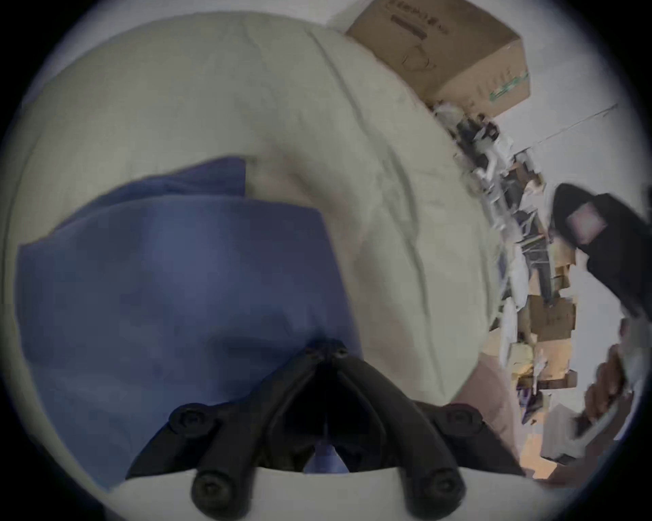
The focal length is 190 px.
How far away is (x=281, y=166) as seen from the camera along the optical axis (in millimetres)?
135

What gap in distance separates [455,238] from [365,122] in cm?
21.0

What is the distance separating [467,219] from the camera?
0.971ft

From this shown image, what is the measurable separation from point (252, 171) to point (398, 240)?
0.462 ft

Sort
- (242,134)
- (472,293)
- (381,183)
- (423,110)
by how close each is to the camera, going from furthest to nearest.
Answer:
(423,110) > (472,293) > (381,183) > (242,134)

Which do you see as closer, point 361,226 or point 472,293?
point 361,226

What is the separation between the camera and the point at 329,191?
0.151m

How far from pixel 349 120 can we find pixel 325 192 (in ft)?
0.421

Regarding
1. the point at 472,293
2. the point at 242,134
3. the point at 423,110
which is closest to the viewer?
the point at 242,134

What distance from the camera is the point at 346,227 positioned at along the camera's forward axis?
0.497 ft

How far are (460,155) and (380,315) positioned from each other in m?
0.558

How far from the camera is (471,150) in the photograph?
17.74 inches

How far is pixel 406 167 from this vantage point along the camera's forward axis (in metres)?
0.224

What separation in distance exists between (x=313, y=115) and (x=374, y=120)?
108 millimetres

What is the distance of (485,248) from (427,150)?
231 millimetres

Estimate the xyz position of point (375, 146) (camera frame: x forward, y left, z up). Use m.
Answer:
(0.201, -0.059, 0.138)

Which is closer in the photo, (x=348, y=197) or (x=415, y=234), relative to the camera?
(x=348, y=197)

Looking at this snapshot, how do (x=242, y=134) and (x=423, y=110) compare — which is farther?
(x=423, y=110)

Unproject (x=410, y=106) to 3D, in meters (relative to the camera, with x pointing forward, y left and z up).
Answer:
(0.340, -0.205, 0.377)

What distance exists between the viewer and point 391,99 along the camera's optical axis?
296 mm

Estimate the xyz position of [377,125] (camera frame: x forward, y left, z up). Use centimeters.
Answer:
(22.3, -7.3, 19.2)

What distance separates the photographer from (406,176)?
0.215 metres

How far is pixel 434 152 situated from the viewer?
307 mm
